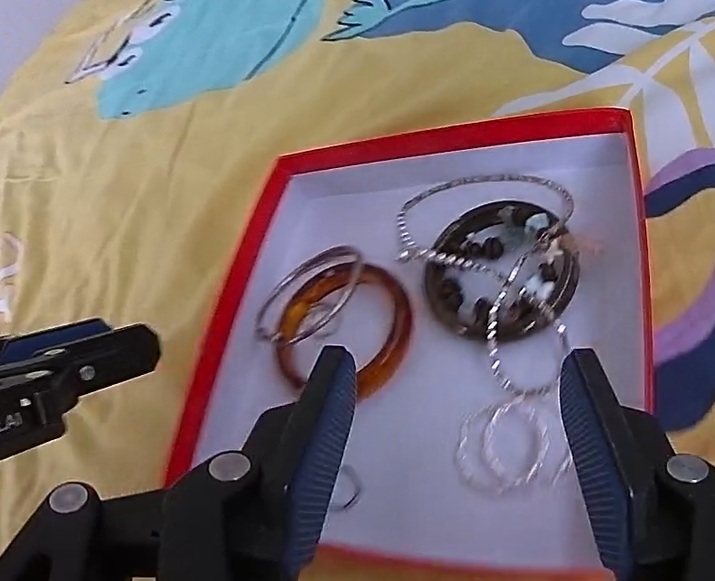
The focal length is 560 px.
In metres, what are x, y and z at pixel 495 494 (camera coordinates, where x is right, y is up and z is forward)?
(0.052, -0.084, 0.210)

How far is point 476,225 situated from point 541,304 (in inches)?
2.33

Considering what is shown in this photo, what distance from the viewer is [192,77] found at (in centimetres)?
51.1

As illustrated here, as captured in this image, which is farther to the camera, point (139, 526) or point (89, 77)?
point (89, 77)

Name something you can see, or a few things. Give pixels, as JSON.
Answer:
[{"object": "hoops", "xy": [509, 447]}, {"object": "amber bangle", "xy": [387, 348]}]

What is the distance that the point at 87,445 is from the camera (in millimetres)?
316

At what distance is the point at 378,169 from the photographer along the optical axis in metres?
0.31

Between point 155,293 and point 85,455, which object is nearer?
point 85,455

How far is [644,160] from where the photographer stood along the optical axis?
251 millimetres

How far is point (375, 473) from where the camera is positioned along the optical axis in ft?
0.78

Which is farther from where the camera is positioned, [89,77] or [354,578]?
[89,77]

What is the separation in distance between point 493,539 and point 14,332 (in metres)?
0.42

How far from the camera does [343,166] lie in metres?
0.32

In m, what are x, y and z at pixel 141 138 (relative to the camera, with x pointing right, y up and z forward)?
(-0.206, 0.133, 0.480)

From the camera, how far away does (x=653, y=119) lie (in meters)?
0.25

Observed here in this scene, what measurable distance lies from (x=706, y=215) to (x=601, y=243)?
0.06 meters

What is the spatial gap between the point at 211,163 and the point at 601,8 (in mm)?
309

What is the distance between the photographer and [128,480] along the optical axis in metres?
0.29
